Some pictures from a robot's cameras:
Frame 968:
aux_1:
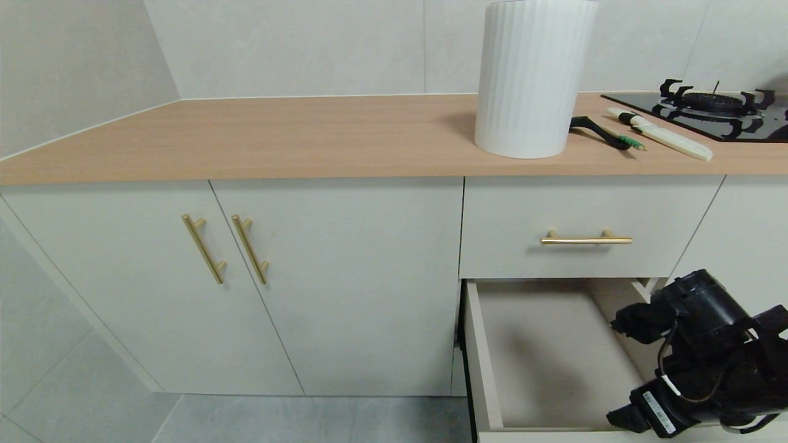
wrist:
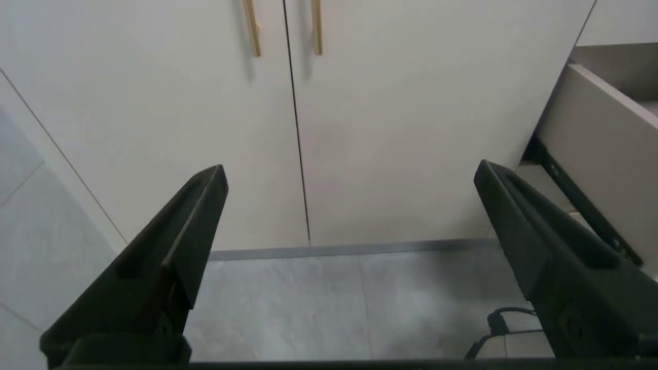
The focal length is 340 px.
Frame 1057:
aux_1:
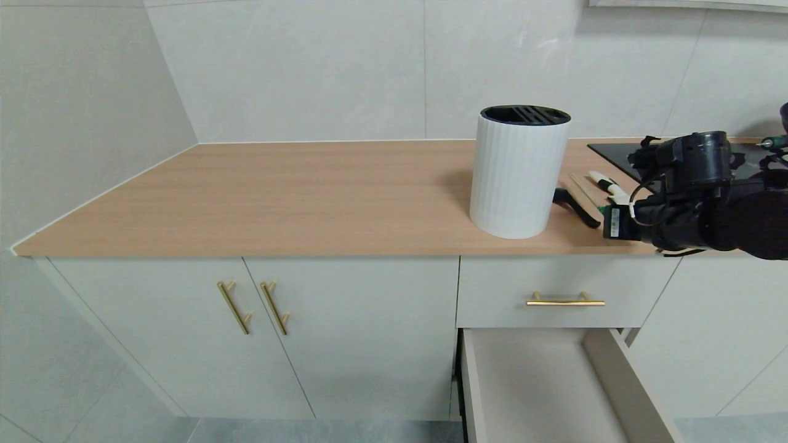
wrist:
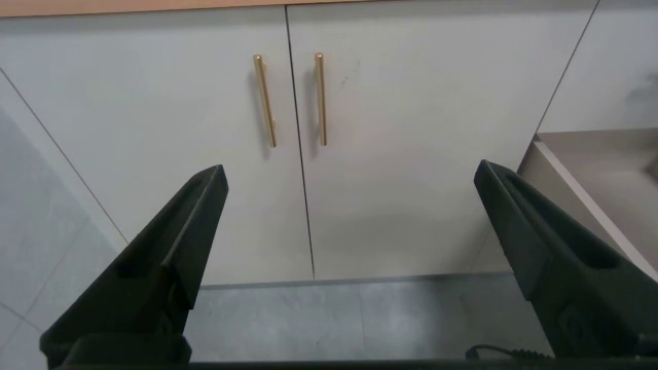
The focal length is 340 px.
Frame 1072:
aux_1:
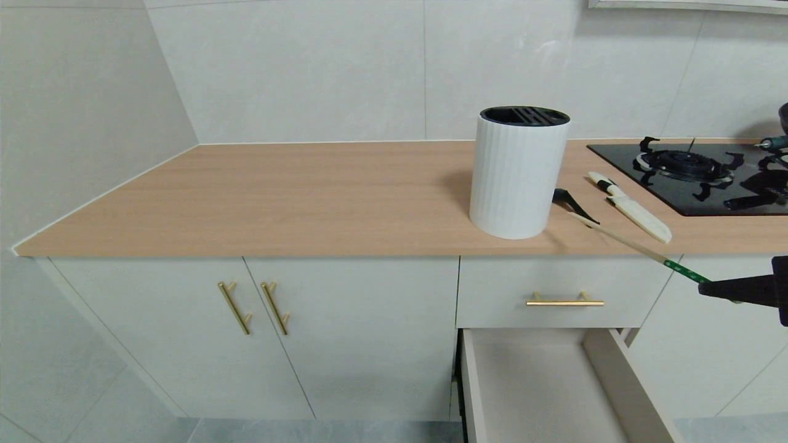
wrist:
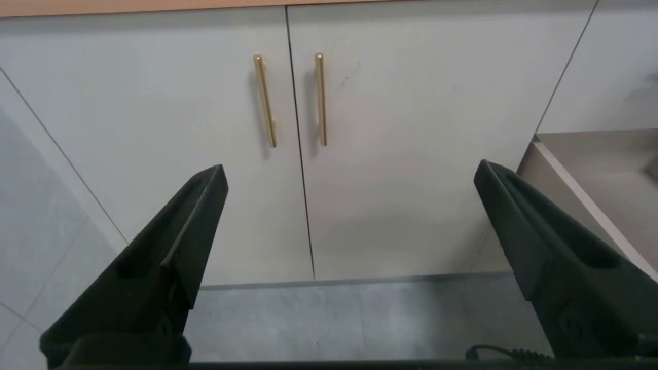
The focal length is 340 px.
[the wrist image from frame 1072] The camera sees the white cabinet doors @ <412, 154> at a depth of 58.5 centimetres.
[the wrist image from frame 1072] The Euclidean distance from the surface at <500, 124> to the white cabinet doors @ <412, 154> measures 14.9 centimetres.
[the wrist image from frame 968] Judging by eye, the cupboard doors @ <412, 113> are 53.1 centimetres from the camera.
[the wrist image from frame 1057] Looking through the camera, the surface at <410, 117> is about 53.3 centimetres away.
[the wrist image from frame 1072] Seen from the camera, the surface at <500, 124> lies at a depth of 55.1 centimetres.
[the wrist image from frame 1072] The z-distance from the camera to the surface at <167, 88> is 48.3 centimetres.
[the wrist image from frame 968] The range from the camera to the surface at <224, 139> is 54.8 centimetres.
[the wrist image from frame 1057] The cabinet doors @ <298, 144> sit 55.9 centimetres from the camera.
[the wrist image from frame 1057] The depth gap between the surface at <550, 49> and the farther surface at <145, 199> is 17.1 centimetres.
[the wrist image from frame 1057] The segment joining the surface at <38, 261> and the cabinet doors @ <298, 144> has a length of 48.6 centimetres.
